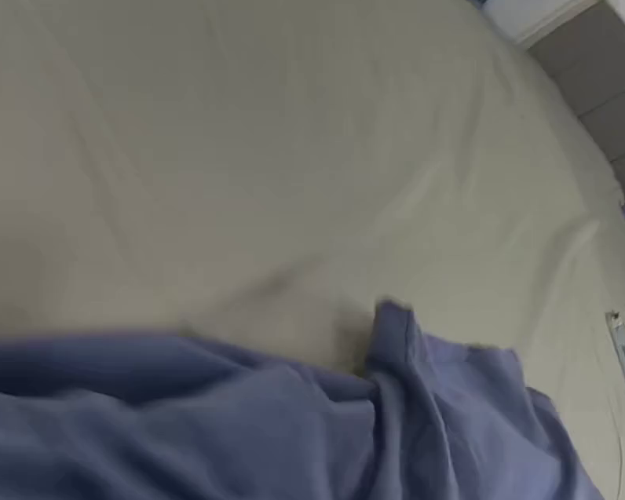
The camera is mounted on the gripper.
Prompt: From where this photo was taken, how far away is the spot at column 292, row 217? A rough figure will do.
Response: 21 cm

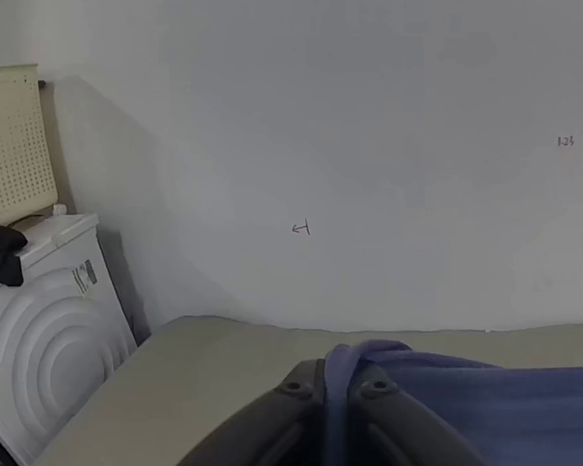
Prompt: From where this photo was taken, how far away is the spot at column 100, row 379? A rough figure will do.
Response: 98 cm

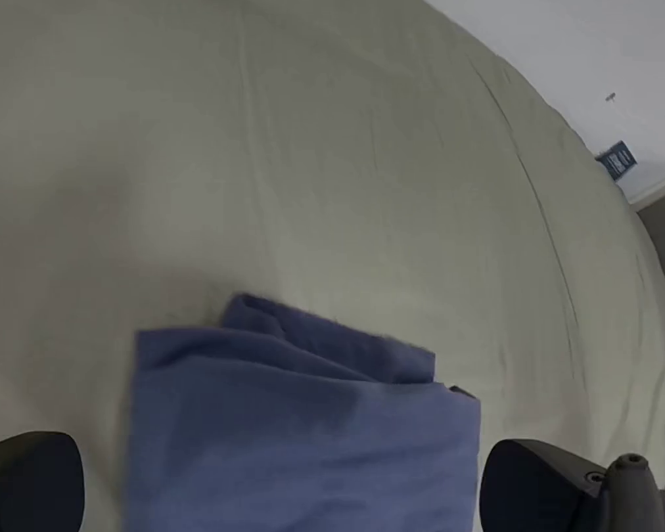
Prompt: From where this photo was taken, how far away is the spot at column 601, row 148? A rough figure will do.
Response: 113 cm

